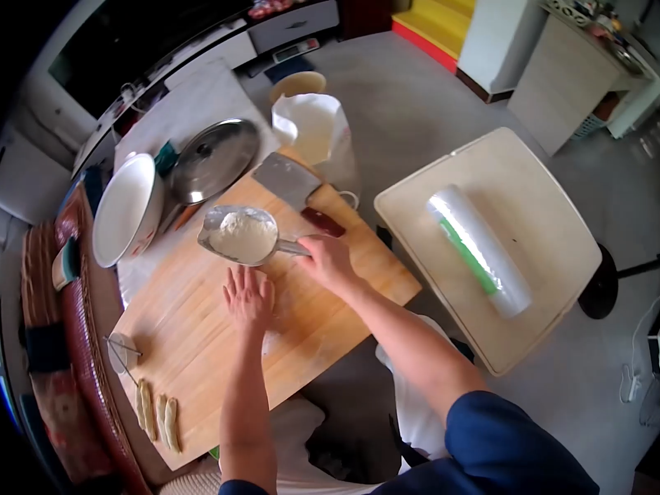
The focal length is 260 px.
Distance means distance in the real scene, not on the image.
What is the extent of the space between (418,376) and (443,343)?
6.1 cm

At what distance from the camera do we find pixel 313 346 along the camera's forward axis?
0.48 meters

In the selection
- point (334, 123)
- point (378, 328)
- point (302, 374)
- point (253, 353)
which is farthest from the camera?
point (334, 123)

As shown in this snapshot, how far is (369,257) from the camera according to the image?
497 mm

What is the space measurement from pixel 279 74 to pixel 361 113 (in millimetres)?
738

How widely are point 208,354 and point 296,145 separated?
567 millimetres

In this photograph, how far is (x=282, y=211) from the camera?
569 mm

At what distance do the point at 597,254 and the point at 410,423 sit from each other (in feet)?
2.23

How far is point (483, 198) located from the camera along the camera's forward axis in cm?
53.3

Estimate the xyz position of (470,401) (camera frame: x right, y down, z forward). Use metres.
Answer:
(0.154, 0.176, 0.216)

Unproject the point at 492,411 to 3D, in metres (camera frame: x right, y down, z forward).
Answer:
(0.164, 0.174, 0.185)

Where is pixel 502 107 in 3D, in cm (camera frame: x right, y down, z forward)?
(90.5, -79.8, 100.0)

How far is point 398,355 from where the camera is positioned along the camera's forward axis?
342mm

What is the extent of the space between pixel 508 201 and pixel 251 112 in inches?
32.30

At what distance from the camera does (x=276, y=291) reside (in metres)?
0.52

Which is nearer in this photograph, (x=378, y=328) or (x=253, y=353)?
(x=378, y=328)

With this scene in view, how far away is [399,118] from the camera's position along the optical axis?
1.10 metres

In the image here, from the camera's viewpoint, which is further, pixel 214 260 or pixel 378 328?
pixel 214 260

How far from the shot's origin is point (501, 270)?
16.59 inches

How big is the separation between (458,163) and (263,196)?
0.50 metres

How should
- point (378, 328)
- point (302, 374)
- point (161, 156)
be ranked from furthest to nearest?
point (161, 156) > point (302, 374) > point (378, 328)

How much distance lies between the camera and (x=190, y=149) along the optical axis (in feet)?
2.35

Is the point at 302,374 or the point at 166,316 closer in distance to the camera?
the point at 302,374
